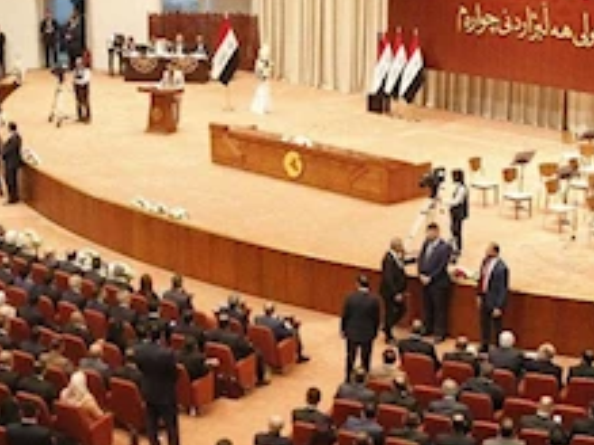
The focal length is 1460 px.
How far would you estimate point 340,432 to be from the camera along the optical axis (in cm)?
1108

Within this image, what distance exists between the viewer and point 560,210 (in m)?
18.3

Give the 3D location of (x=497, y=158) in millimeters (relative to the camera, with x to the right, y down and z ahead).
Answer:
(3077, -971, 22590)

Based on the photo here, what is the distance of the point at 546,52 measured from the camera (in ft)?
79.3

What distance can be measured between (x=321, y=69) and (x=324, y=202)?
9833mm

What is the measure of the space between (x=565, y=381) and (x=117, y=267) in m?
6.12

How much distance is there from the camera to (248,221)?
1894cm

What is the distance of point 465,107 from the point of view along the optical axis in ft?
87.2

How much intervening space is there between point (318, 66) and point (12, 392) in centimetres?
1813

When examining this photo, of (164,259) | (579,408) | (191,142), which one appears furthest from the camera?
(191,142)

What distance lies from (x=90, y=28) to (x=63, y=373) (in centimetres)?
2083

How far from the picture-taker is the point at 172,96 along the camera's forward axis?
24.6 m

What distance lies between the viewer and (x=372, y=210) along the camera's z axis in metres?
19.6

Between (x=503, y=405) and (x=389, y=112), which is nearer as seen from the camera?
(x=503, y=405)

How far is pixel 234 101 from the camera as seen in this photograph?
91.9 ft

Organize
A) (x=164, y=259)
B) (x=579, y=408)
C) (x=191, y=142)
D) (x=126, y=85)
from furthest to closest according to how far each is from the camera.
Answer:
(x=126, y=85) → (x=191, y=142) → (x=164, y=259) → (x=579, y=408)

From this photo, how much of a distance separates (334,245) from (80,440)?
6.03 metres

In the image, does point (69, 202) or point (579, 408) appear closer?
point (579, 408)

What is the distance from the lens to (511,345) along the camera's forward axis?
12.9m

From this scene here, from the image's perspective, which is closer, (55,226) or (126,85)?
(55,226)

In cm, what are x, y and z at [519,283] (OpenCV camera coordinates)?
(242, 67, 1597)

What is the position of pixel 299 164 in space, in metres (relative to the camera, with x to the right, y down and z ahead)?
(0.03, -0.83, 21.04)

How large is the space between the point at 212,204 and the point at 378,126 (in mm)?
6200
